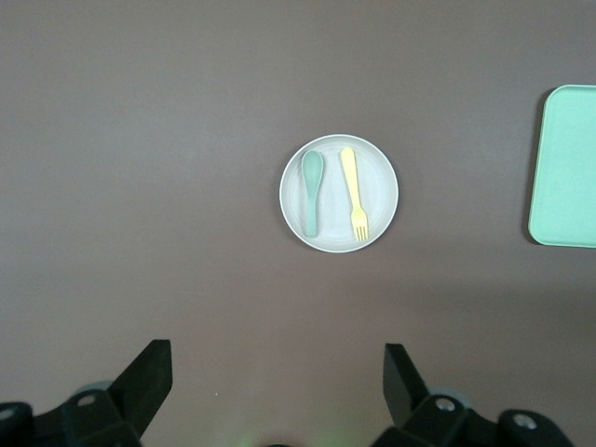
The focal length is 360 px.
Does this frame include the pale speckled plate? Answer in JSON.
Answer:
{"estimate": true}
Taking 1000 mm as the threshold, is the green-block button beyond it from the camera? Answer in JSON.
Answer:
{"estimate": null}
How far back from the lens is the rectangular light-green tray? (Unit: millimetres) Answer in JSON.
Answer:
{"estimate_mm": 602}
Do you see a grey-green spoon anywhere? Answer in JSON.
Answer:
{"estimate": true}
Estimate the distance that separates the spot at [40, 278] and the spot at [507, 134]. (Unit: millimetres) Answer in JSON.
Answer:
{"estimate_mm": 883}
Straight-line distance, the spot at [303, 348] to the spot at [282, 240]? (Unit: millimetres) Answer in JSON.
Answer:
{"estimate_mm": 205}
